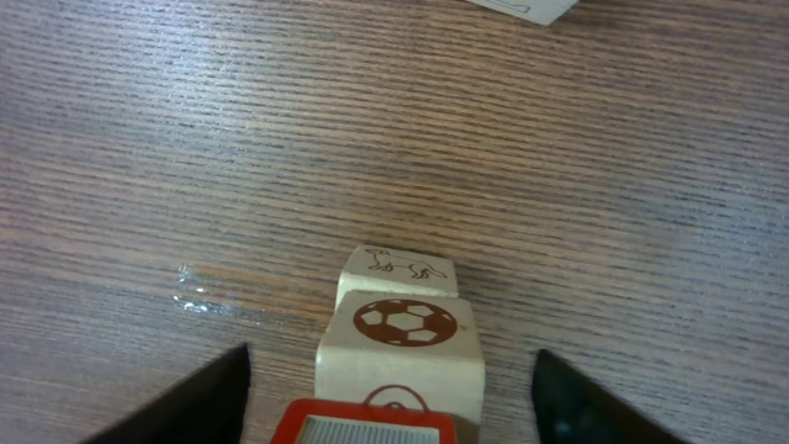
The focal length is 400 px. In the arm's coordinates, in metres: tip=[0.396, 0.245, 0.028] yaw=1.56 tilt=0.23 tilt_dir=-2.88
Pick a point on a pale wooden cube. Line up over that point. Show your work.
Pale wooden cube: at (382, 269)
Going straight down, the gripper lands at: (389, 367)
Gap right in the image ≈ -0.003 m
Gap up in the image ≈ 0.018 m
Image right, in the arm's axes = (cos(yaw), sin(yaw)) = (cos(1.56), sin(1.56)) = (0.011, 1.000)
Image up, in the arm's axes = (-sin(yaw), cos(yaw)) = (-1.000, 0.011)
Move = gap right × image right + gap up × image up = -0.003 × (0.011, 1.000) + 0.018 × (-1.000, 0.011) = (-0.018, -0.003) m
Goal = tip + move = (0.396, 0.245) + (-0.018, -0.003) = (0.378, 0.242) m
Distance to move = √((-0.018)² + (-0.003)²) = 0.018 m
Lined up already (within 0.02 m)? 0.018 < 0.02, so yes
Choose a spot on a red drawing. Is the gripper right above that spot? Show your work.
Red drawing: at (403, 322)
Going straight down, the gripper lands at: (389, 367)
Gap right in the image ≈ 0.004 m
Gap up in the image ≈ 0.014 m
Image right, in the arm's axes = (cos(yaw), sin(yaw)) = (cos(1.56), sin(1.56)) = (0.011, 1.000)
Image up, in the arm's axes = (-sin(yaw), cos(yaw)) = (-1.000, 0.011)
Move = gap right × image right + gap up × image up = 0.004 × (0.011, 1.000) + 0.014 × (-1.000, 0.011) = (-0.014, 0.004) m
Goal = tip + move = (0.396, 0.245) + (-0.014, 0.004) = (0.382, 0.249) m
Distance to move = √((-0.014)² + 0.004²) = 0.015 m
Lined up (within 0.02 m)? 0.015 < 0.02, so yes
